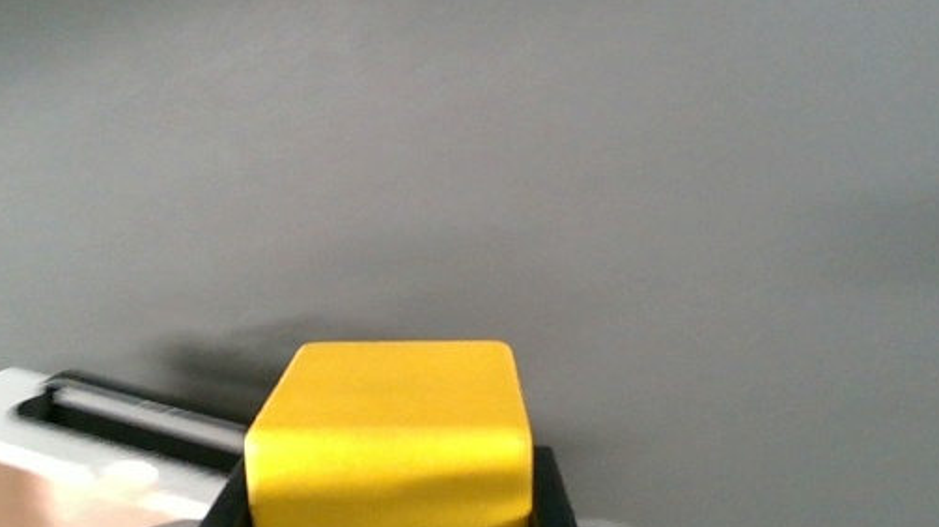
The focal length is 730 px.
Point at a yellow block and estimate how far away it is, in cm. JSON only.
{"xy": [387, 449], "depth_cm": 12.5}
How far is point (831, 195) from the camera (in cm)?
43.5
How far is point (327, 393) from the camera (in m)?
0.144
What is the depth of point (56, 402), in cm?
47.3
